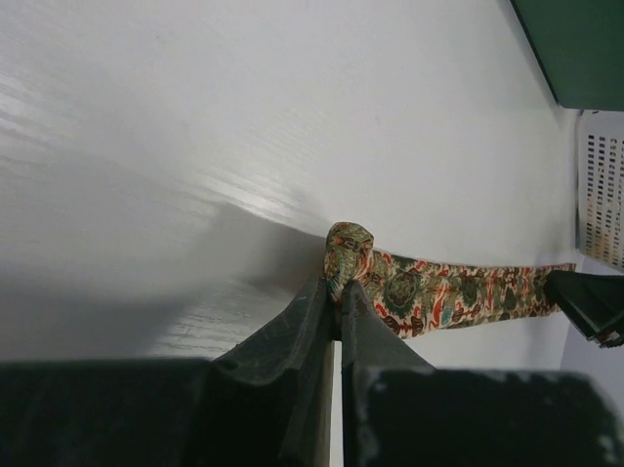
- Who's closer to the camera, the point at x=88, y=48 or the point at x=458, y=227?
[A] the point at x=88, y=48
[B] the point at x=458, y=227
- A
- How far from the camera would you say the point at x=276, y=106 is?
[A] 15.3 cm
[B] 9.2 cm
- A
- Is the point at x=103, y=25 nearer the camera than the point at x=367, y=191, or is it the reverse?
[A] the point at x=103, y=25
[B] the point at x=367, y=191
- A
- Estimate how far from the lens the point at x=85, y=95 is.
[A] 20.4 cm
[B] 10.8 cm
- B
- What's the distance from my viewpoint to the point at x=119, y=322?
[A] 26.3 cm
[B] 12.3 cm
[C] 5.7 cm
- B
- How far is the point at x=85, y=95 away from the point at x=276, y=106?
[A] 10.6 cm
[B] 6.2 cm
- B
